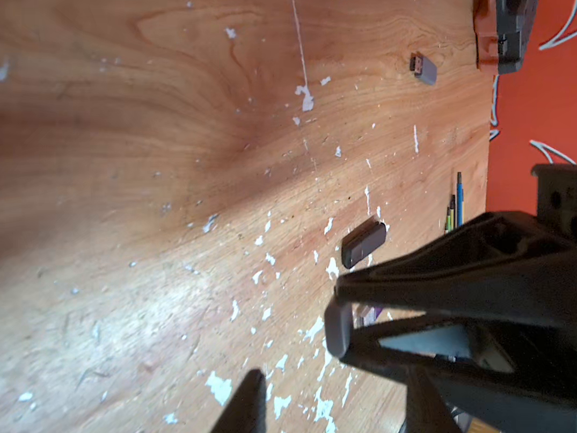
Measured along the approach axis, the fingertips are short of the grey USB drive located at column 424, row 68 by 27 centimetres.
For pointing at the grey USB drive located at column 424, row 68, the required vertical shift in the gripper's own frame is up.
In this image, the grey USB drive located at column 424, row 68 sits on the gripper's right.
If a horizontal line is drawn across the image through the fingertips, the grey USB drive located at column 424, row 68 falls above it.
